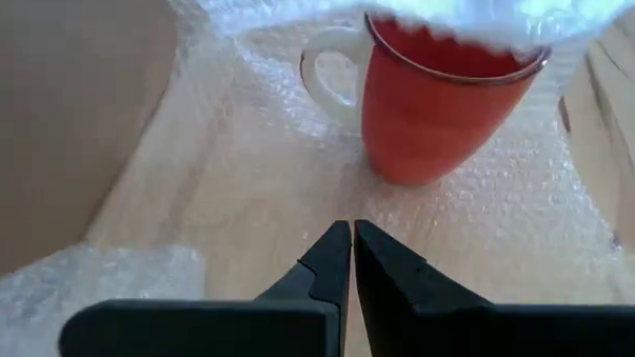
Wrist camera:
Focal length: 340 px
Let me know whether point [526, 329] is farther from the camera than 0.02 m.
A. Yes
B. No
A
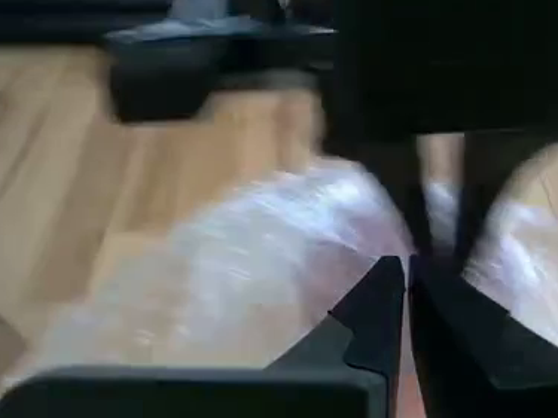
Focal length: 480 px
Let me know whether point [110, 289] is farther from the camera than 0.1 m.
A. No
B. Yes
B
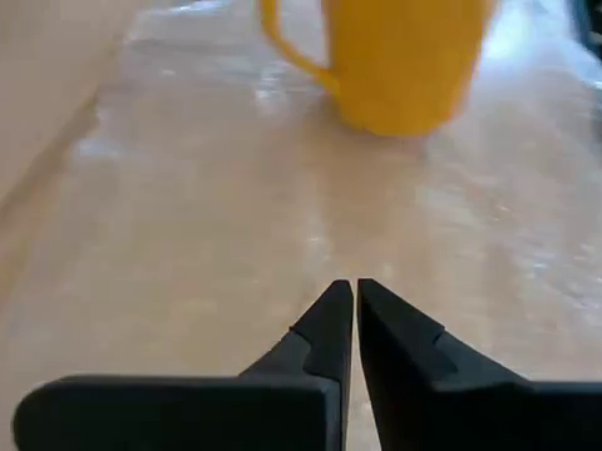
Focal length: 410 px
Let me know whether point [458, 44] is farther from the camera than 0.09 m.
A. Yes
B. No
A
